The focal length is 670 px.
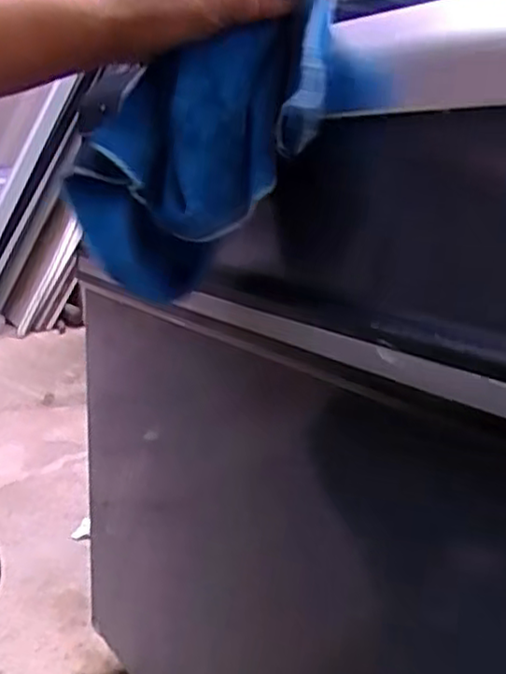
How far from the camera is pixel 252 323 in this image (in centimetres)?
49.5

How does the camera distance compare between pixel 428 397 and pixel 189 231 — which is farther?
pixel 189 231

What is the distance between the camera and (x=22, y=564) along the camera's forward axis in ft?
3.562

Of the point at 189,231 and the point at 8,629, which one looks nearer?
the point at 189,231

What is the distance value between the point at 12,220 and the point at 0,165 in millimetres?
160

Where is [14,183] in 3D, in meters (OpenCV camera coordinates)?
(-0.687, -0.445, 1.961)

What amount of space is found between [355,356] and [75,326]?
1.822 meters

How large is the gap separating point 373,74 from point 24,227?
1.771 metres

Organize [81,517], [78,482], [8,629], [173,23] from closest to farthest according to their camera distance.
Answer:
[173,23], [8,629], [81,517], [78,482]

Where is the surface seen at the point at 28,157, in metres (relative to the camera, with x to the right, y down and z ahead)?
(-0.633, -0.509, 1.913)

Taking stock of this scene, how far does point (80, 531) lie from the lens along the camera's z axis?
3.880 ft

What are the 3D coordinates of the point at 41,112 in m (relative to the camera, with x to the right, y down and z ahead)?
(-0.577, -0.615, 1.845)

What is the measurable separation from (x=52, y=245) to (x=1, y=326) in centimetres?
32.0

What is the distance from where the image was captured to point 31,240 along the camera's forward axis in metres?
2.027

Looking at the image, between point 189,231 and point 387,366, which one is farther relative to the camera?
point 189,231

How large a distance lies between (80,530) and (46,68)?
0.940m

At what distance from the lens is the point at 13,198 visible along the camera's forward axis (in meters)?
1.966

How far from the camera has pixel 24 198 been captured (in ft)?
6.392

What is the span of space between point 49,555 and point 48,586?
0.236 feet

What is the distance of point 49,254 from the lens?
6.545ft

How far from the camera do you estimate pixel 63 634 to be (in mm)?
951

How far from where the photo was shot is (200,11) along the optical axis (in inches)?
15.39

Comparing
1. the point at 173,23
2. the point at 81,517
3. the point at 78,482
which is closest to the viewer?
the point at 173,23
